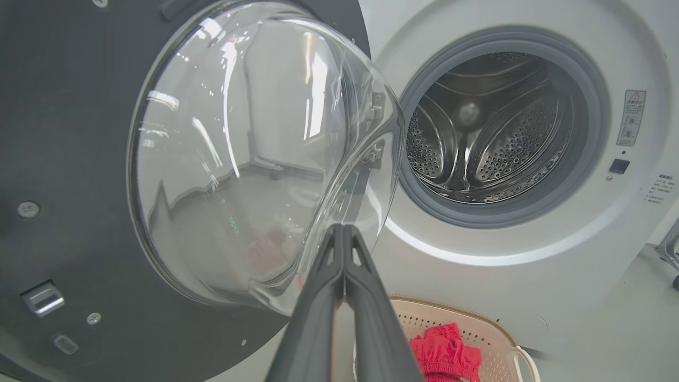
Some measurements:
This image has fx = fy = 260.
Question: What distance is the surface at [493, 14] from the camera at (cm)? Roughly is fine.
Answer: 34 cm

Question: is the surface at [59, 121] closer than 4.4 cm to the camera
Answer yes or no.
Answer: no

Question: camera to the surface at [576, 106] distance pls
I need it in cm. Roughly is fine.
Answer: 36 cm

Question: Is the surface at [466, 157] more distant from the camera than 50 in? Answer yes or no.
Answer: no

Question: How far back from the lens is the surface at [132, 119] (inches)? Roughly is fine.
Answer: 5 in

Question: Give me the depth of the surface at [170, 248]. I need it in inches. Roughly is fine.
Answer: 6 in

